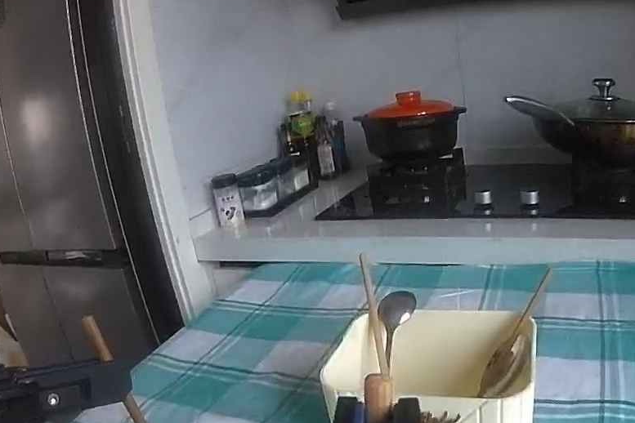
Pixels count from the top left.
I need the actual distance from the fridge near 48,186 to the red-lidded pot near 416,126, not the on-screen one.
0.904 m

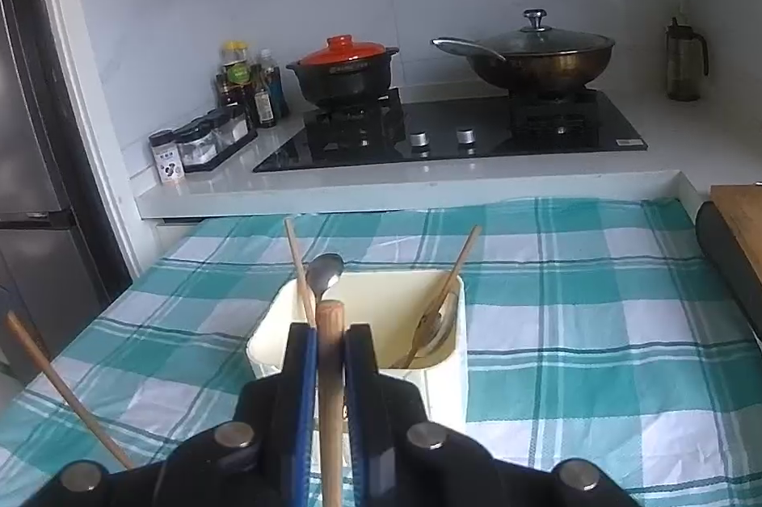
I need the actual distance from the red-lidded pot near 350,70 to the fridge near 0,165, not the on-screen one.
0.888 m

